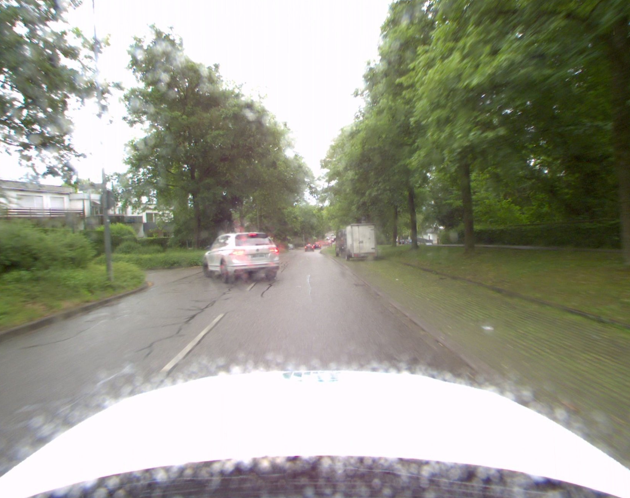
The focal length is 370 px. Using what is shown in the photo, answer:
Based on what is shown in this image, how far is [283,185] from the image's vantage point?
30.2 metres

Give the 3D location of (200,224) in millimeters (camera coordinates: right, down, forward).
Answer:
(-8808, -1924, 28022)

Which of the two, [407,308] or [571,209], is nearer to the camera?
[407,308]

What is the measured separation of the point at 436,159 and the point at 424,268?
5520mm

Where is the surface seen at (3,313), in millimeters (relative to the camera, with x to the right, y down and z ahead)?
(-6038, 1212, 7056)

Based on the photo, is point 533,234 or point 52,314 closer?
point 52,314

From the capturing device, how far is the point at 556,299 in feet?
22.5

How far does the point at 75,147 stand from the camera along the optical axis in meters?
14.8

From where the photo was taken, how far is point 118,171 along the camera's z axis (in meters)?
25.5

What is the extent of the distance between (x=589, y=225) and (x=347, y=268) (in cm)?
956

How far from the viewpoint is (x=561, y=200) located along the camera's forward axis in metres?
18.4

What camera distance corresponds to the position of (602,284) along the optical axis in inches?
286

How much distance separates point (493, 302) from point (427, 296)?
1.39m

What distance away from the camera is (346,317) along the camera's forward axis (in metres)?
6.76

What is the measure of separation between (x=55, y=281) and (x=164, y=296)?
2911 mm

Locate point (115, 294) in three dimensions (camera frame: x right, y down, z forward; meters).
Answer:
(-5.54, 1.22, 10.13)

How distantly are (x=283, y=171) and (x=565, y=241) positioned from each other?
1992cm

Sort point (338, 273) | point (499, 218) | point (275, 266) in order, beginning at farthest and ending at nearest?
point (499, 218), point (338, 273), point (275, 266)

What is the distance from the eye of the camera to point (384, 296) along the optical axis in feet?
29.2

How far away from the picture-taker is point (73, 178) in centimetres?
1527

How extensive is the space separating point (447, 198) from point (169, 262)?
76.7 ft

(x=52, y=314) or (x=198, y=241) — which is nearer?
(x=52, y=314)

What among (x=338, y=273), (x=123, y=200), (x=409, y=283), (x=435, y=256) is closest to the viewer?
(x=409, y=283)
